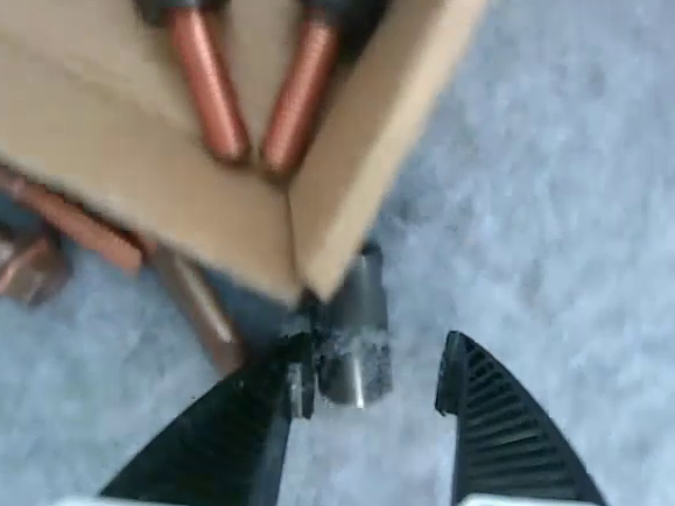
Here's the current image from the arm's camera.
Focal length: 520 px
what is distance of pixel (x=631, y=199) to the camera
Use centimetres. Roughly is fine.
approx. 12 centimetres
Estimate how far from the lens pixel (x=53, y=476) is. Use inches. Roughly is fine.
approx. 6 inches
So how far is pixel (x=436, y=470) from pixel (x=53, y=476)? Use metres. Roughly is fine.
approx. 0.10 metres
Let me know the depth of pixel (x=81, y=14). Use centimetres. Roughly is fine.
approx. 11 centimetres
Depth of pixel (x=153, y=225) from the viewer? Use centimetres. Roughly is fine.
approx. 7 centimetres
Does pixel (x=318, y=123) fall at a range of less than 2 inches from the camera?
no
